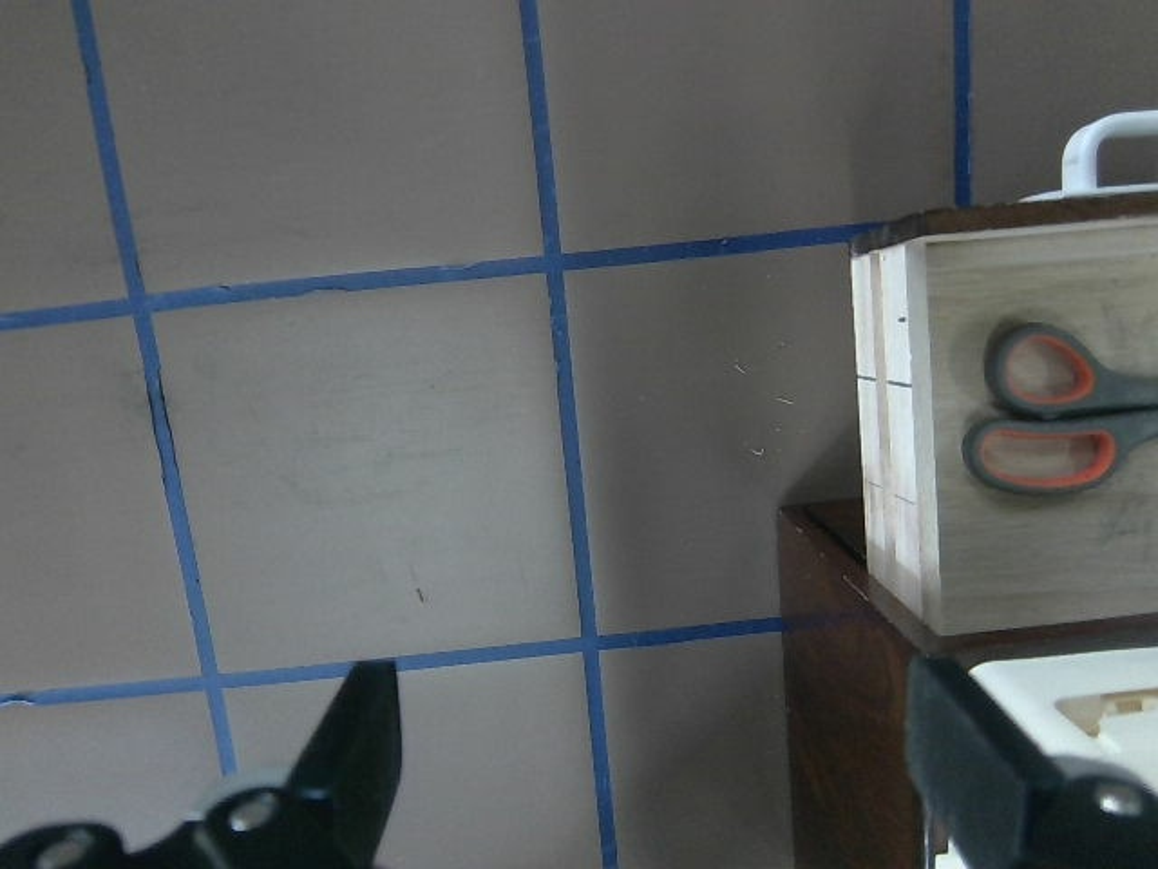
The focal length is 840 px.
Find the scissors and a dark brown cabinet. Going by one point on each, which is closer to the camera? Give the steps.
Scissors: pixel (1052, 410), depth ≈ 36.1 cm
Dark brown cabinet: pixel (849, 688), depth ≈ 42.0 cm
Depths: 36.1 < 42.0
Closer: scissors
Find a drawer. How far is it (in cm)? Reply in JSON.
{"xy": [896, 417], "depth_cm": 37.9}
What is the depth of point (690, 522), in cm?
52.0
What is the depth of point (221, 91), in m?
0.479
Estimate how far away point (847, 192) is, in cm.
49.2
